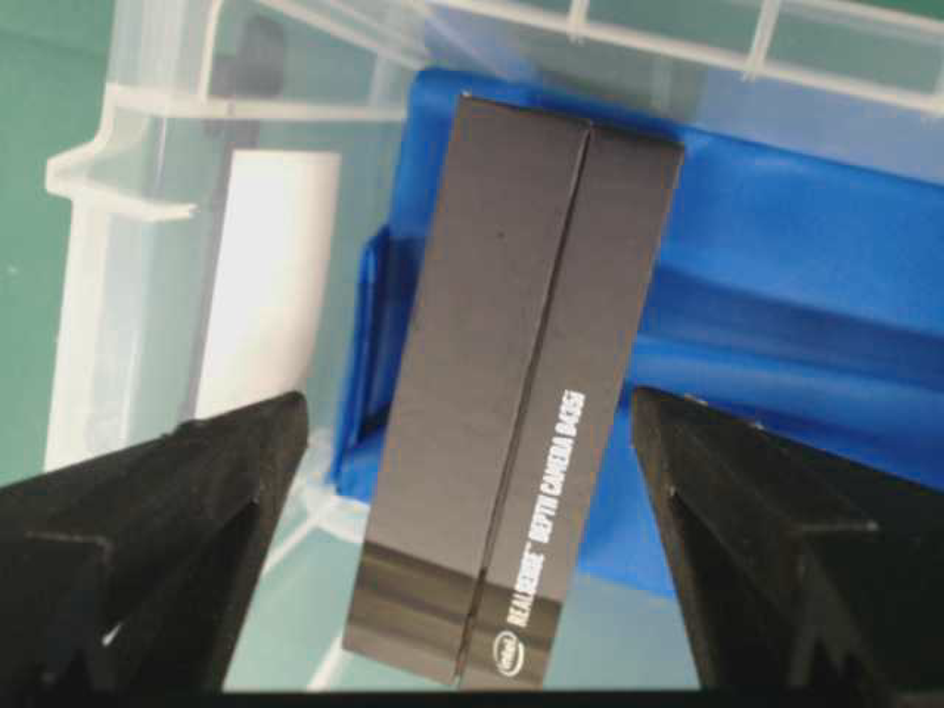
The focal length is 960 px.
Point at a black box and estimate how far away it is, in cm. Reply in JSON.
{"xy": [552, 207], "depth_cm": 21.0}
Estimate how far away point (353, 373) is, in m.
0.293
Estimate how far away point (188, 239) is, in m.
0.201
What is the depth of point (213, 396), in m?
0.229
